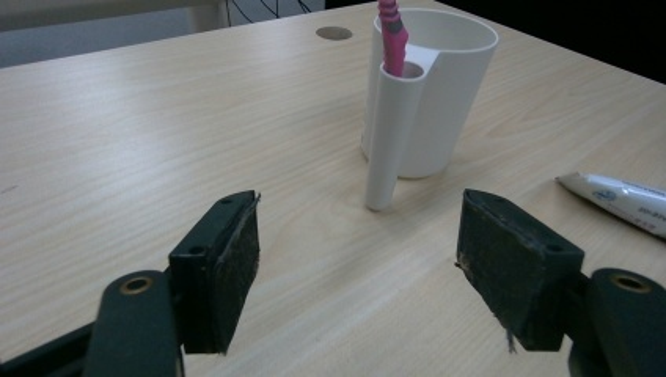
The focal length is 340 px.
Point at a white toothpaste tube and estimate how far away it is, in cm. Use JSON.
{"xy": [632, 200], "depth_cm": 21.6}
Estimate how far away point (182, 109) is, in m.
0.303
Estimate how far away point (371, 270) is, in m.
0.197
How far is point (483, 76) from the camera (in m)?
0.202
